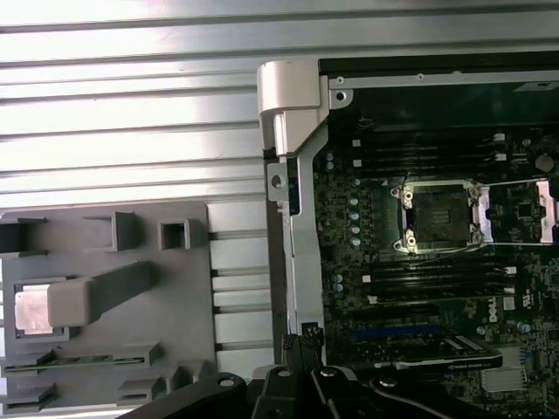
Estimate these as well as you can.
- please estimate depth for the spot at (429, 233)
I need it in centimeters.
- 35.7 cm
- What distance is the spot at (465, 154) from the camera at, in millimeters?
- 360 mm
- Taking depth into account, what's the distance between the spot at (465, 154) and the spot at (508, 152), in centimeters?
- 4.8 cm
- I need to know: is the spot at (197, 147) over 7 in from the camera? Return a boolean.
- true
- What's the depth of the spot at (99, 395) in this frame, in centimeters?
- 36.1 cm
